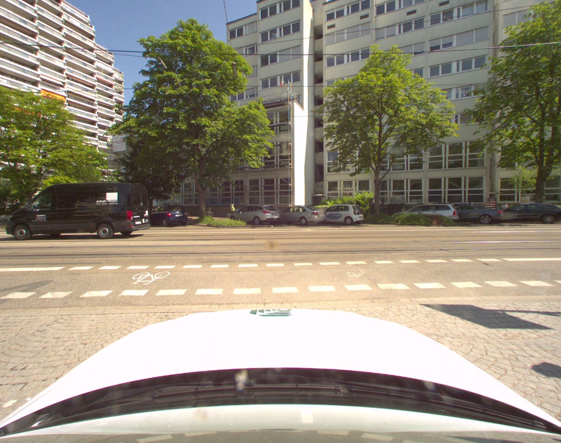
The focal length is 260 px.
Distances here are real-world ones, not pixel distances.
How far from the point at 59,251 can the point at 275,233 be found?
874 cm

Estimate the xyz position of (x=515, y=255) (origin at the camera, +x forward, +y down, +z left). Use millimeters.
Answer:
(7784, 932, -6652)

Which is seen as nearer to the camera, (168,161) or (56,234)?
(56,234)

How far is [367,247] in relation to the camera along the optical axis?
911 centimetres

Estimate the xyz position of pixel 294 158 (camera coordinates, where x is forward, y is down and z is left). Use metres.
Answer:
(26.07, -6.35, -1.32)

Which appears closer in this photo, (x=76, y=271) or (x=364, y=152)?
(x=76, y=271)

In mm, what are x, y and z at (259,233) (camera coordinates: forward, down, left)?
(13669, 611, 1149)

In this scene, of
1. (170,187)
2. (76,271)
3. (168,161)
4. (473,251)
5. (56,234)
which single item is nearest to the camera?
(76,271)

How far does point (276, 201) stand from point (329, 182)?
9.68 metres

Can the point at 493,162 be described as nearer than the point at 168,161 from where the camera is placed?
No

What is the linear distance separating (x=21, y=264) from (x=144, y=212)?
4.90m

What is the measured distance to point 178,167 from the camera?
2169 centimetres

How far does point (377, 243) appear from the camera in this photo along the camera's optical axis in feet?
32.9

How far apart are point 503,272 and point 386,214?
63.9 feet

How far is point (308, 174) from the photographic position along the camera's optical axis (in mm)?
30997

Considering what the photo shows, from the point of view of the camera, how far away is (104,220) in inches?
439

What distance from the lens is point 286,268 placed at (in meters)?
6.38

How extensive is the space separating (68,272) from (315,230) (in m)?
11.9

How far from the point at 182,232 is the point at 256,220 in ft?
18.0

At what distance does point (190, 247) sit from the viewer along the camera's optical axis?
9331 mm

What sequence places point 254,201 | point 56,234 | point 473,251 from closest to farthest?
point 473,251 → point 56,234 → point 254,201

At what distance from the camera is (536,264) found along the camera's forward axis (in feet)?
22.3

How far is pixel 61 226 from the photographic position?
1094 centimetres
